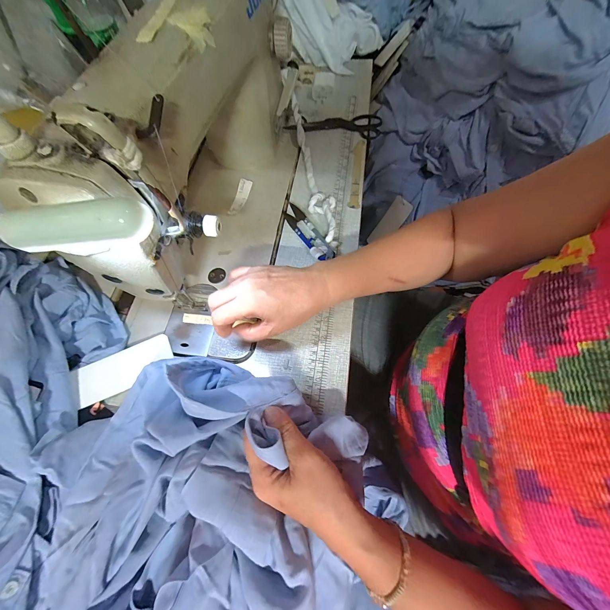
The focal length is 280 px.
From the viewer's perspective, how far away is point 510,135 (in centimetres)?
44.6

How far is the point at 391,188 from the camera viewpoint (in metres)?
0.57

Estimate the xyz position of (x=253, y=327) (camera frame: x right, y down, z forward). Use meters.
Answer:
(-0.055, 0.023, 0.291)

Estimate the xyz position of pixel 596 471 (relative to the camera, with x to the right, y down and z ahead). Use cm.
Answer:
(17.6, 10.1, 16.7)

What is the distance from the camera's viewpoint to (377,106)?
0.63m

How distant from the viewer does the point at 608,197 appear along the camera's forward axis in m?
0.20

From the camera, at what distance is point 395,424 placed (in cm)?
41.8

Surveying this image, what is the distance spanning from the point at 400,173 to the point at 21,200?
568 mm

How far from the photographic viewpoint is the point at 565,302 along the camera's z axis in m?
0.20

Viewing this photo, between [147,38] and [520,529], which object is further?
[147,38]

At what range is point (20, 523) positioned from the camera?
236 millimetres

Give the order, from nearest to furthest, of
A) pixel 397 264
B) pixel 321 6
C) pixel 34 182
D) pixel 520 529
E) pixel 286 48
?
pixel 34 182 → pixel 520 529 → pixel 397 264 → pixel 286 48 → pixel 321 6

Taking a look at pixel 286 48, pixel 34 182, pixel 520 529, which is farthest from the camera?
pixel 286 48

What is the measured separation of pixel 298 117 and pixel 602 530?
585 millimetres

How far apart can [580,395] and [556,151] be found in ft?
1.48

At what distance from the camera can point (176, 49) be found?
0.23 m

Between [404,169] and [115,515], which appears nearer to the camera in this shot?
[115,515]

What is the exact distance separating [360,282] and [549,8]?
52.5 centimetres

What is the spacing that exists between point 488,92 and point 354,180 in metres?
0.27

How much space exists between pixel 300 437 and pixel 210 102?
31.9cm

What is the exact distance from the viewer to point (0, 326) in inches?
11.44

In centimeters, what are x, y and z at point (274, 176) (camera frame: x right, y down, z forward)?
(-5.1, -21.4, 46.1)

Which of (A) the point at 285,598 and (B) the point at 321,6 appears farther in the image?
(B) the point at 321,6
